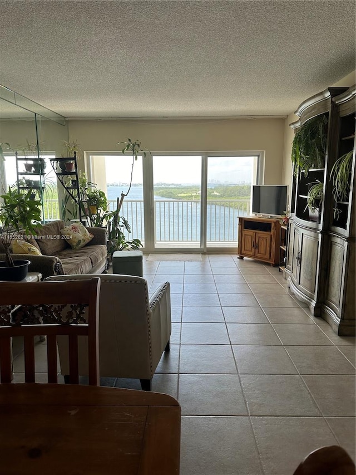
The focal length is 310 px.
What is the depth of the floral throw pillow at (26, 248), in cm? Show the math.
Edge pixels: (11, 249), (40, 252)
Physical span ≈ 30.9 cm
Span in the image = sqrt((40 - 11)^2 + (252 - 249)^2) = 29 px
Depth = focal length * physical span / span in the image = 310 * 30.9 / 29 = 330.3 cm
